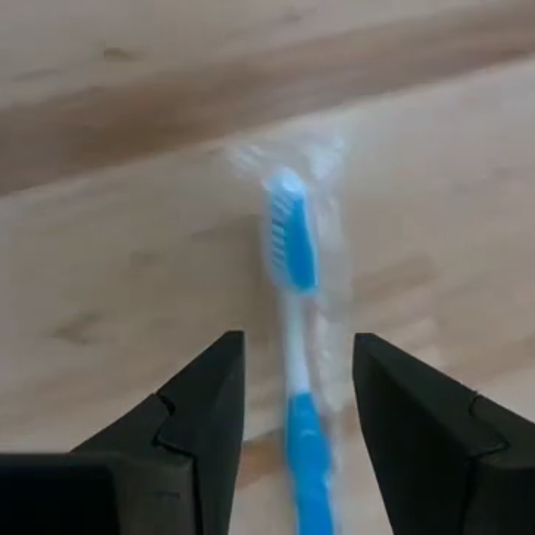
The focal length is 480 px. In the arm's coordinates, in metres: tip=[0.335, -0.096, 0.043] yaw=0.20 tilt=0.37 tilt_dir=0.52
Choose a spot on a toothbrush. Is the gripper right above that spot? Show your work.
Toothbrush: pixel (289, 240)
Spot straight below the gripper: (250, 316)
Gap right in the picture ≈ 0.010 m
Gap up in the picture ≈ 0.023 m
Picture right, in the arm's axes = (cos(yaw), sin(yaw)) = (cos(0.20), sin(0.20)) = (0.980, 0.199)
Picture up, in the arm's axes = (-sin(yaw), cos(yaw)) = (-0.199, 0.980)
Move = gap right × picture right + gap up × picture up = 0.010 × (0.980, 0.199) + 0.023 × (-0.199, 0.980) = (0.005, 0.025) m
New position = tip + move = (0.335, -0.096) + (0.005, 0.025) = (0.340, -0.071) m
Distance to move = √(0.005² + 0.025²) = 0.025 m
Lined up (within 0.02 m)? 0.025 ≥ 0.02, so no
